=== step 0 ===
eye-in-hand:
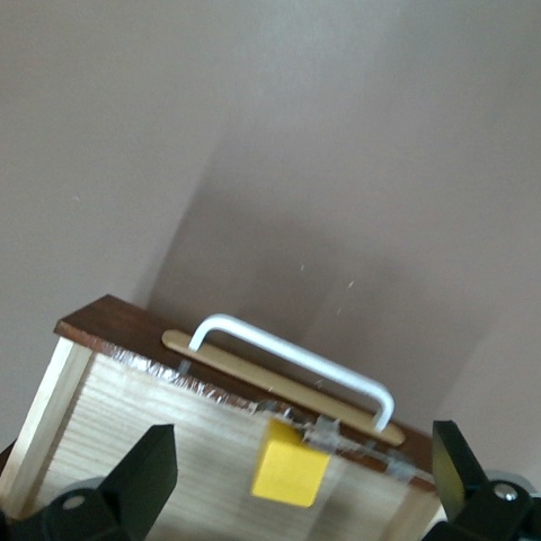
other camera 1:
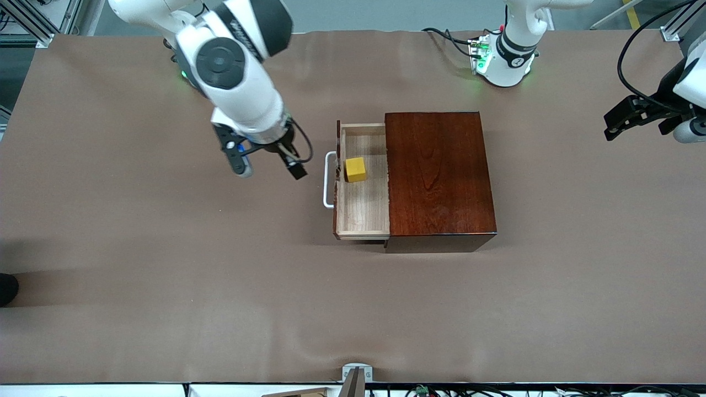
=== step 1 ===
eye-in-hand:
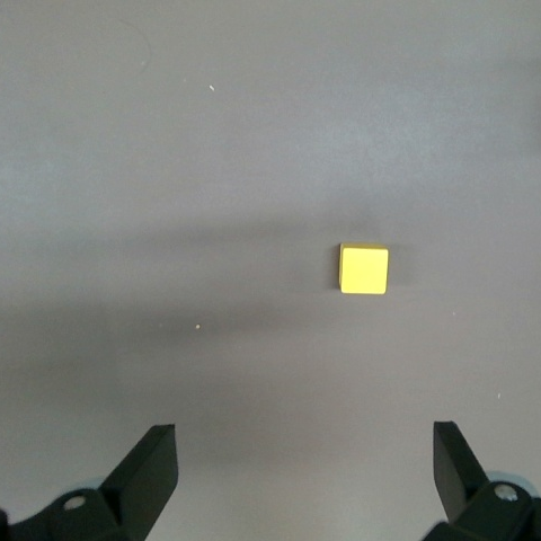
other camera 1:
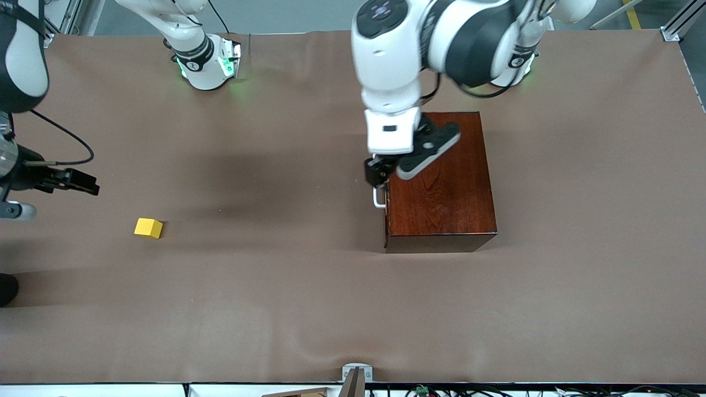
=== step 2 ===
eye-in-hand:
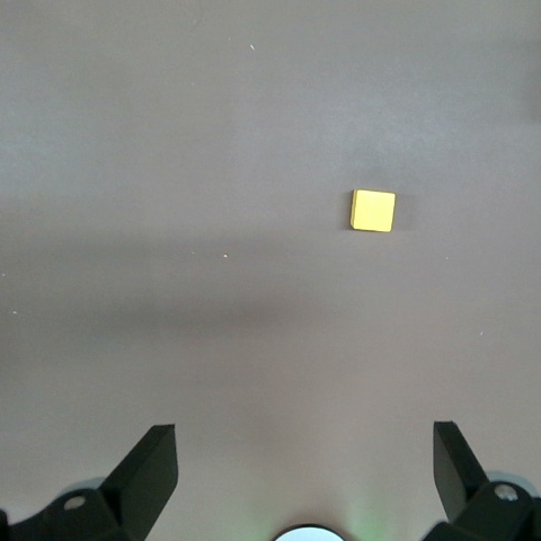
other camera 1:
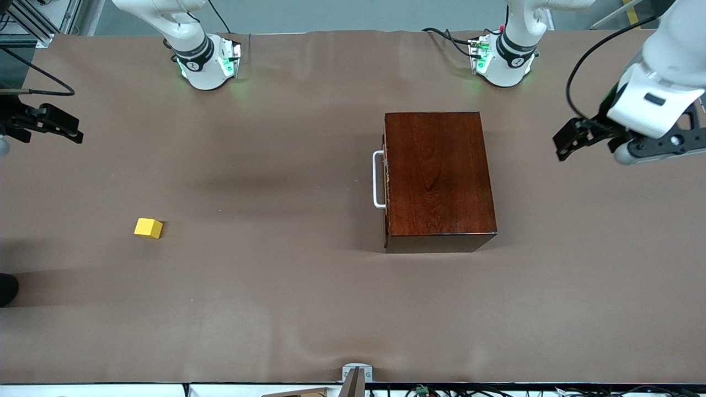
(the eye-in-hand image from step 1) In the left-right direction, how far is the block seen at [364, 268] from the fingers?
right 5 centimeters
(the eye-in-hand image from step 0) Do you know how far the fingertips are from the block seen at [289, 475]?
about 18 centimeters
